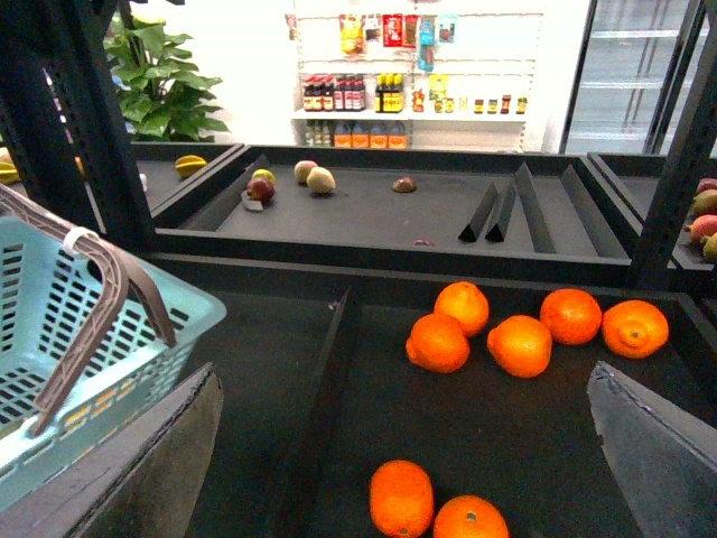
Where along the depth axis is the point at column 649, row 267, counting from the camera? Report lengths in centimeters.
77.7
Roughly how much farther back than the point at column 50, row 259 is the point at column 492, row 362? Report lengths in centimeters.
17.5
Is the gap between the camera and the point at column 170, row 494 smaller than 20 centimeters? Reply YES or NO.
YES.
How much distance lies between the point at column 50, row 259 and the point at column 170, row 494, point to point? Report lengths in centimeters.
57.9
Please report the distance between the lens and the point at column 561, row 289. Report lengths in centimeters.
75.5
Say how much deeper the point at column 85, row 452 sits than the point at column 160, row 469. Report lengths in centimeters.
27.0
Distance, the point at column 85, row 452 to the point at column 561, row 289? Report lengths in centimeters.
70.1
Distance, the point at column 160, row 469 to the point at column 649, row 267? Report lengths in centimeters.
88.8
